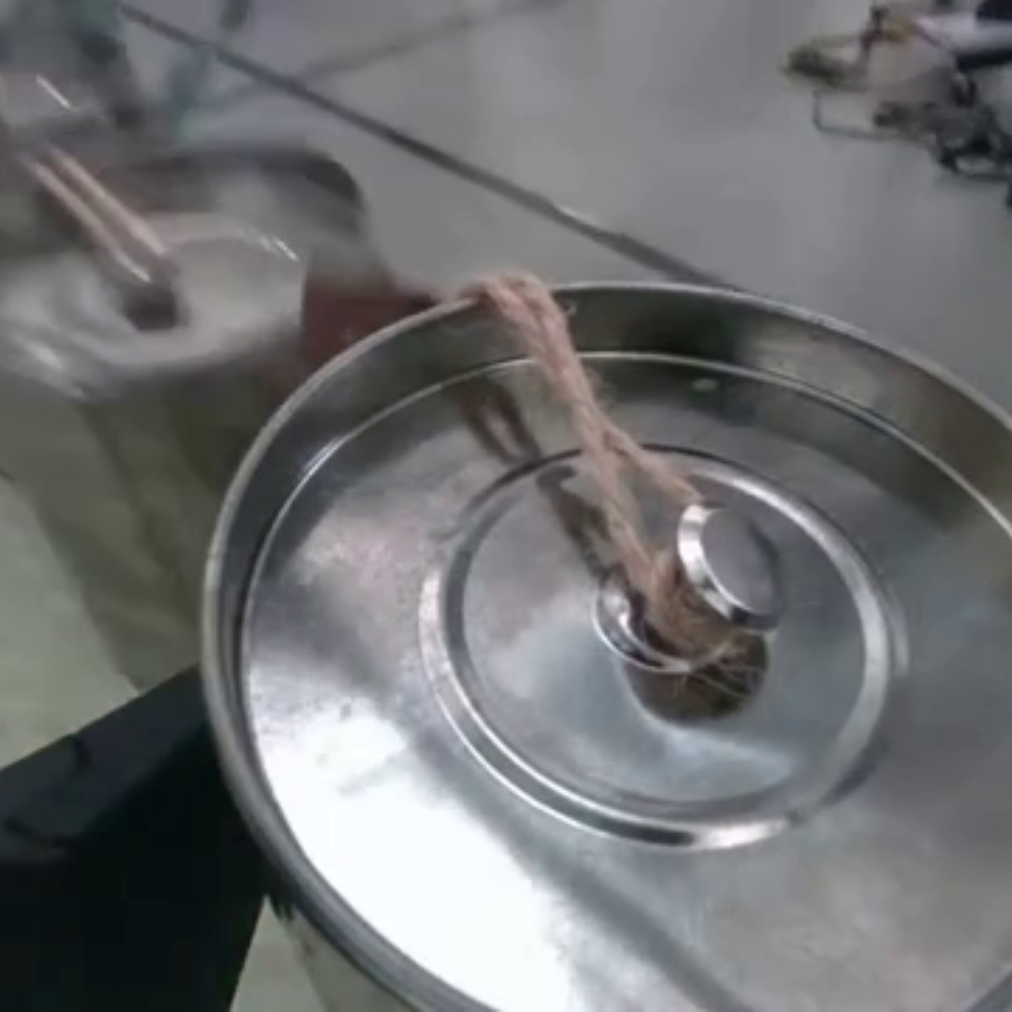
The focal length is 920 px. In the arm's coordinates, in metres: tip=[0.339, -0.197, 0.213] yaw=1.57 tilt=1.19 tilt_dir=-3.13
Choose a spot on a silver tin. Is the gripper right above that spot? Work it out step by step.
Silver tin: at (864, 841)
Where the gripper would land: (622, 666)
Error right in the image ≈ 0.015 m
Error up in the image ≈ -0.034 m
Image right, in the arm's axes = (cos(yaw), sin(yaw)) = (cos(1.57), sin(1.57)) = (0.001, 1.000)
Image up, in the arm's axes = (-sin(yaw), cos(yaw)) = (-1.000, 0.001)
Move = error right × image right + error up × image up = 0.015 × (0.001, 1.000) + (-0.034) × (-1.000, 0.001) = (0.034, 0.015) m
Goal = tip + move = (0.339, -0.197) + (0.034, 0.015) = (0.373, -0.182) m
Distance to move = √(0.034² + 0.015²) = 0.037 m
Lined up (within 0.02 m)? 0.037 ≥ 0.02, so no
